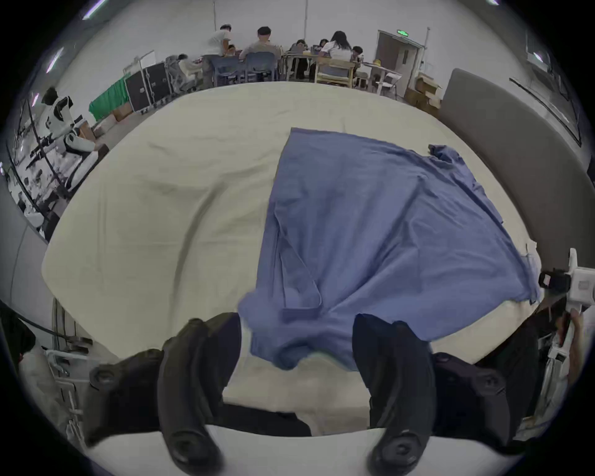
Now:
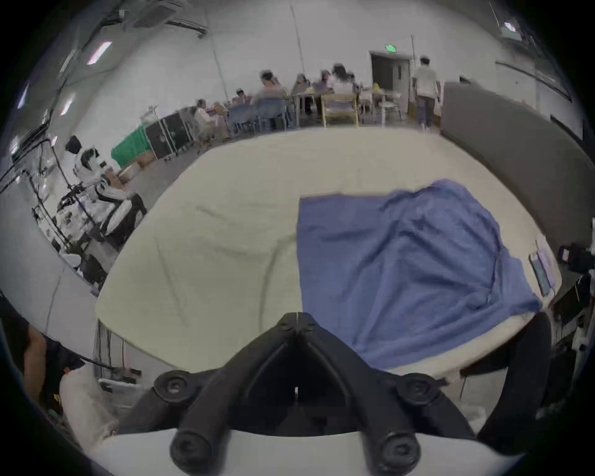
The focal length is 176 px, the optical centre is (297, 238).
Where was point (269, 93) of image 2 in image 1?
[262, 47]
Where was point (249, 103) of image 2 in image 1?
[239, 56]
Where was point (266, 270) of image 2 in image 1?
[202, 208]
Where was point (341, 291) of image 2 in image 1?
[303, 245]
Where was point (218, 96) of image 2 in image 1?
[208, 50]
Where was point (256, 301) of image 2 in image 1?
[180, 251]
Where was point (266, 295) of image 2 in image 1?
[194, 242]
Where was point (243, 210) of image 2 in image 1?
[197, 143]
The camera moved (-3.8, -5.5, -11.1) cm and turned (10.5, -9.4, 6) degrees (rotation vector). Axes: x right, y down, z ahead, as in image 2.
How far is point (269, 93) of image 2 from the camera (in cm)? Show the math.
Same point in image 1: (262, 47)
Lens distortion: too large to triangulate
Depth by eye ≈ 212.5 cm
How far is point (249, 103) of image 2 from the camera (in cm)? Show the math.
Same point in image 1: (239, 56)
Lens distortion: too large to triangulate
Depth by eye ≈ 236.7 cm
